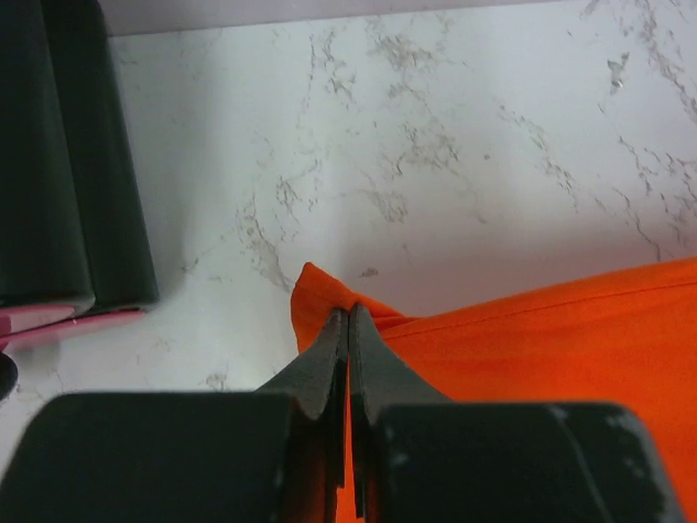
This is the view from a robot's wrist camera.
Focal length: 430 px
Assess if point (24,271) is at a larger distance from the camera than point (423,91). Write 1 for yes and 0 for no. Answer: 0
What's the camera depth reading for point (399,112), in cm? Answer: 27.5 cm from the camera.
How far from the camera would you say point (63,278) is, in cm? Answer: Somewhere near 16.8 cm.
